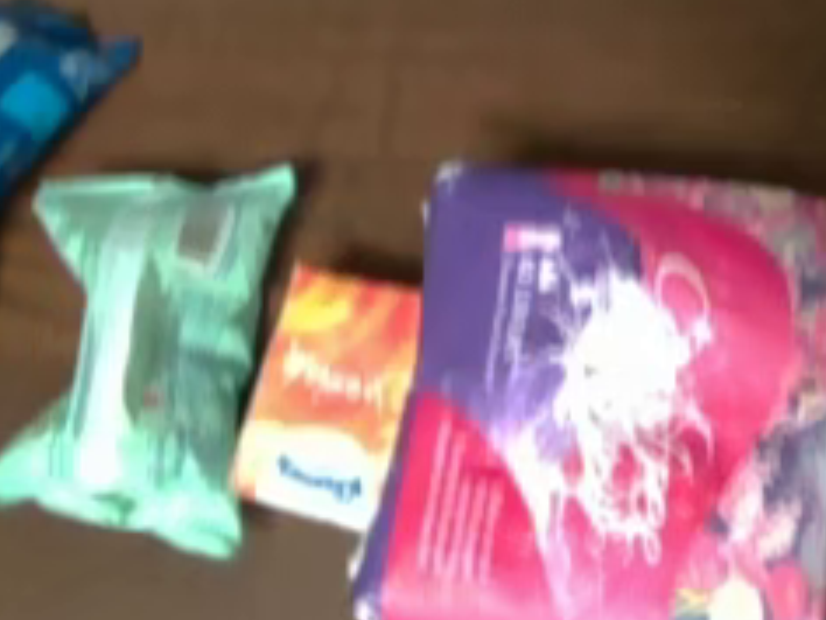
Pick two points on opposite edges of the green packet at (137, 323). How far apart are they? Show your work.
True size ≈ 11.1 cm
Edges: (107, 526), (160, 177)
Size in pixels = √((160 - 107)² + (526 - 177)²) = 353 px
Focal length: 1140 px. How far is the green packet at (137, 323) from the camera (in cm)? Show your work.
Depth = focal length · true size / size in pixels = 1140 · 11.1 / 353 = 35.8 cm
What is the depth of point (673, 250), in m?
0.30
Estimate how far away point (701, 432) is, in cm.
29.1
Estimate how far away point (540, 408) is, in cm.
29.8
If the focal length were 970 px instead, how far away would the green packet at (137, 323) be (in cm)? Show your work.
Depth = focal length · true size / size in pixels = 970 · 11.1 / 353 = 30.5 cm
